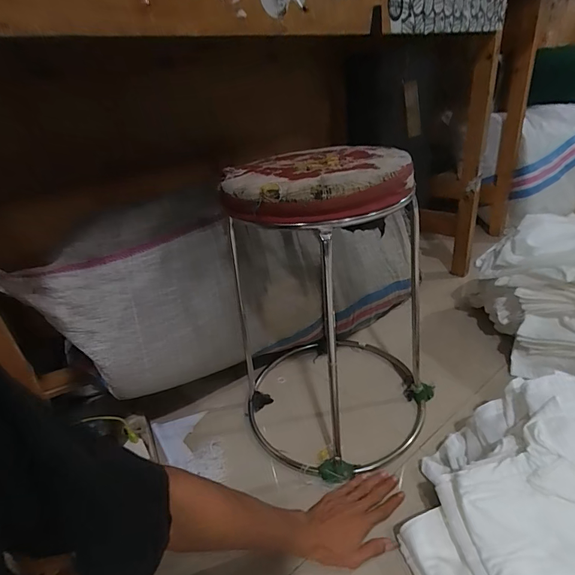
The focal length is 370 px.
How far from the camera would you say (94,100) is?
0.793 metres

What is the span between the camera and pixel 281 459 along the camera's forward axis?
2.142 ft

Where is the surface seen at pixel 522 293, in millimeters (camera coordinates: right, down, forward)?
(489, 13, 764)

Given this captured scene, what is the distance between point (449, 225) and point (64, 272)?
1036 mm

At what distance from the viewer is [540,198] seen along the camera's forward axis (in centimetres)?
132.7

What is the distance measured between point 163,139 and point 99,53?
12.68 inches

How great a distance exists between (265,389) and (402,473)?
1.068 ft

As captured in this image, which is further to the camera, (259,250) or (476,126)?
(476,126)

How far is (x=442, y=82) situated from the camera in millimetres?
1400

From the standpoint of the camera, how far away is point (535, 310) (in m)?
0.759

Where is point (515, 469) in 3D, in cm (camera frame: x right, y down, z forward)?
(28.7, 22.9, 46.3)

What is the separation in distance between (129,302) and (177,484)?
295 millimetres

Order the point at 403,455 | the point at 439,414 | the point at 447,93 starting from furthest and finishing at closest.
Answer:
the point at 447,93 > the point at 439,414 > the point at 403,455

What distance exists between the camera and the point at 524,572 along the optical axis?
0.408 m

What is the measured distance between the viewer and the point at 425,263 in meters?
1.268

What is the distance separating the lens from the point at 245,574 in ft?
1.635

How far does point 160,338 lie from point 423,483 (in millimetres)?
485

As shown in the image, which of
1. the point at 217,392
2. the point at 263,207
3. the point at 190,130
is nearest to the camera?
the point at 263,207

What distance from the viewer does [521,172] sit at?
1.309m

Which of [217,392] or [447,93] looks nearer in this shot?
[217,392]

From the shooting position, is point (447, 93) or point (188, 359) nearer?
point (188, 359)

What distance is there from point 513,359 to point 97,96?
3.446 feet

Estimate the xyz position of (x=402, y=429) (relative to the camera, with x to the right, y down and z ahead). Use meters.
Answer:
(0.213, 0.263, 0.678)
